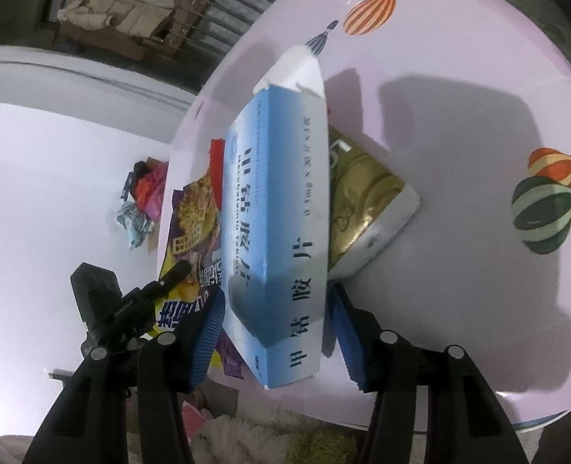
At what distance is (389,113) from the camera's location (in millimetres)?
118

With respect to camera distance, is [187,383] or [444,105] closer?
[187,383]

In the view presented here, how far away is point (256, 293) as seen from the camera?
0.333ft

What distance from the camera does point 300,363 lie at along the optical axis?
0.345ft

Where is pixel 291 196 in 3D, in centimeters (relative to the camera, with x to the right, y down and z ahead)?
(0.2, -1.4, 9.7)

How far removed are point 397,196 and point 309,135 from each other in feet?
0.149

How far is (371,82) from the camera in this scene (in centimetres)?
12.9

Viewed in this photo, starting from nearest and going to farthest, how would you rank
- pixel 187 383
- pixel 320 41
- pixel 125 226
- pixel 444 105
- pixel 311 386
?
pixel 187 383
pixel 444 105
pixel 311 386
pixel 320 41
pixel 125 226

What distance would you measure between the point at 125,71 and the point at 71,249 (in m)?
1.157

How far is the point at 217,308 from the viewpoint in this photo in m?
0.101

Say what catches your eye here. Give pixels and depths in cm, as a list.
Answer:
- blue box (277, 209): 9.5 cm
- gold packet (364, 193): 9.7 cm

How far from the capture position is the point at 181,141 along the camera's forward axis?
517mm

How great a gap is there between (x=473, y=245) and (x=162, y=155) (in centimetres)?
143.4

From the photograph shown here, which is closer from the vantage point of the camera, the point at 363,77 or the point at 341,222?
the point at 341,222

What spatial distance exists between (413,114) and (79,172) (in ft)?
5.660

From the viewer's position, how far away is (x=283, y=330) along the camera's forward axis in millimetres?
99

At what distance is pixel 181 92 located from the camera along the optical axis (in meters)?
1.096

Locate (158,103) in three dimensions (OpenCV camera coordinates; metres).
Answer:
(-0.727, -0.753, 1.124)
